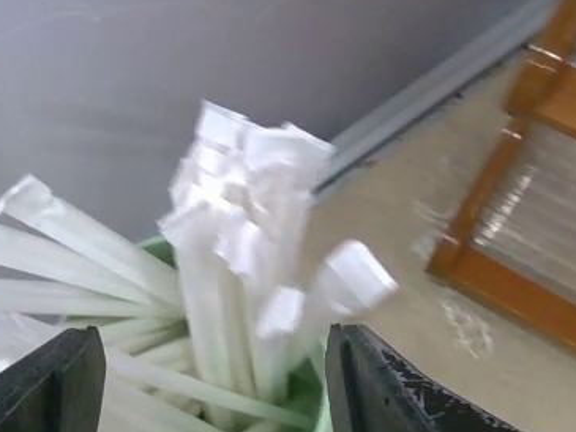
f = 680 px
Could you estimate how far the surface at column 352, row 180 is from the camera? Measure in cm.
40.2 centimetres
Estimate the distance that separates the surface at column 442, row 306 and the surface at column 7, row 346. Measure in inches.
10.1 inches
